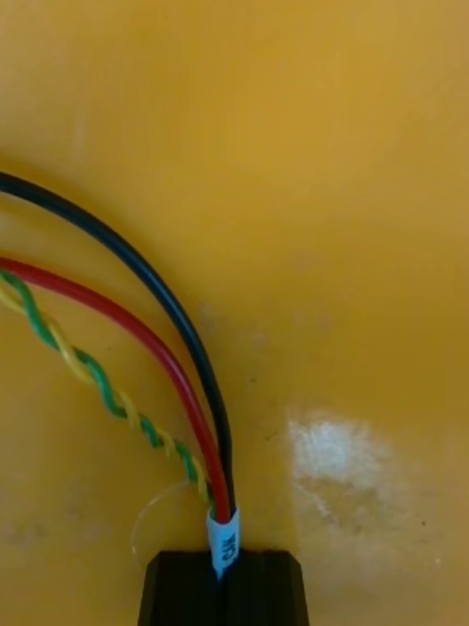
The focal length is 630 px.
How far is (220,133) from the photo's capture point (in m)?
0.066

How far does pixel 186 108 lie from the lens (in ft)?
0.211

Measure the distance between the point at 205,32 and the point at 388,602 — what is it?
0.092m

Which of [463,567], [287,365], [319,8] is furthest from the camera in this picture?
[463,567]

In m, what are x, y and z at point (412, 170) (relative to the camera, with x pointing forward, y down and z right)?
(0.068, -0.016, 0.019)

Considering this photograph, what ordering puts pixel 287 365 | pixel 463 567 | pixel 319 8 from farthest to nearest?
pixel 463 567 > pixel 287 365 > pixel 319 8

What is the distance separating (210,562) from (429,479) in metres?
0.035

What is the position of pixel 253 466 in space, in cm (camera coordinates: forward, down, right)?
(9.1, 2.1, 0.3)

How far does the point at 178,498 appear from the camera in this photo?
0.094 meters

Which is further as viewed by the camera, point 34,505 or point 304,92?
point 34,505

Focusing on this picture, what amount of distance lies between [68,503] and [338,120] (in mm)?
66

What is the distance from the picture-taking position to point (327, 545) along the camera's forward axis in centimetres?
9.9

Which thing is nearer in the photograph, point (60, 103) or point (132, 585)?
point (60, 103)

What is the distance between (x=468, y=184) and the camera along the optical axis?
0.227 ft

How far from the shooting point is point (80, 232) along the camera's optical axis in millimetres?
71

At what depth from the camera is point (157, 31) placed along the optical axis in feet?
0.197

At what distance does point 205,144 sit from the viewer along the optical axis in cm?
6.6

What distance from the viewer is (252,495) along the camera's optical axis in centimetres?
9.4

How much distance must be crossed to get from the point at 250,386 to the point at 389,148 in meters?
0.035

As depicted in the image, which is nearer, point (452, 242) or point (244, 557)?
point (452, 242)

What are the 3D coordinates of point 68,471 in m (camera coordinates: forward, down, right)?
(0.091, 0.022, -0.024)

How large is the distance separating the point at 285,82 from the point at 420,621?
0.302 feet

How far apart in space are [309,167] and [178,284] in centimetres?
2.1
